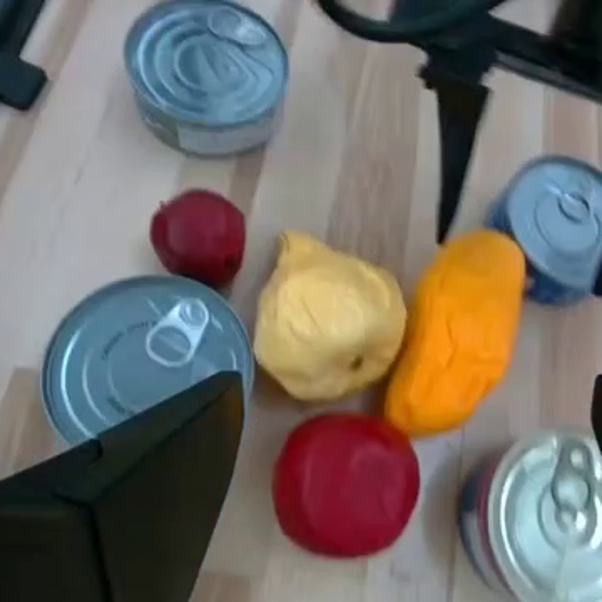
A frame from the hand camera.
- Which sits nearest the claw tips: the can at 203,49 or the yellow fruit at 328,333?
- the yellow fruit
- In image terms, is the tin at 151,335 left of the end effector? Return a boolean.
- true
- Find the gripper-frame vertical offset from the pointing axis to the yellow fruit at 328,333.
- down 3.5 centimetres
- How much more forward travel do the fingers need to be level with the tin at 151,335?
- 12.2 centimetres
